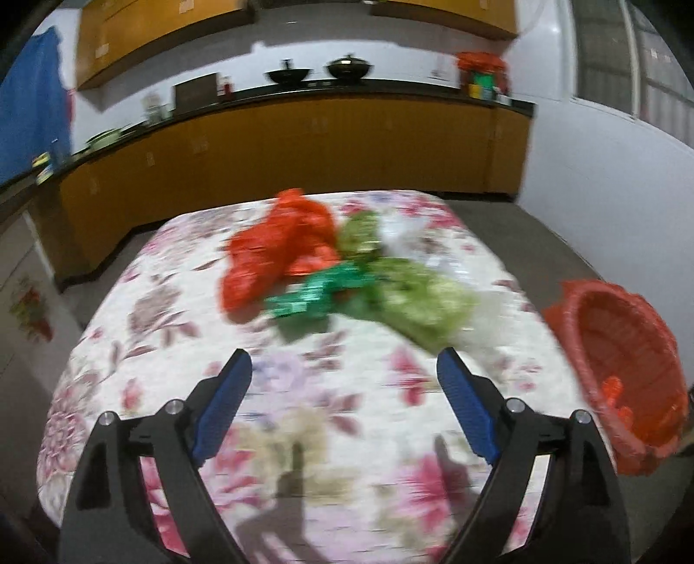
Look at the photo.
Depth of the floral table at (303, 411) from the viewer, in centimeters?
~17.0 centimeters
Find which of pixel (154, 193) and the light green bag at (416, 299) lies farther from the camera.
Pixel (154, 193)
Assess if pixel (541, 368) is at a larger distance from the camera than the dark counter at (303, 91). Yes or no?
No
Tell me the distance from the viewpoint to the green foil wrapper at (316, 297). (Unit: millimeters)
~222 millimeters
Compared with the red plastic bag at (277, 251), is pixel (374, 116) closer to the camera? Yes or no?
No
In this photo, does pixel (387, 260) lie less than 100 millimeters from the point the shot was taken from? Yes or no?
No
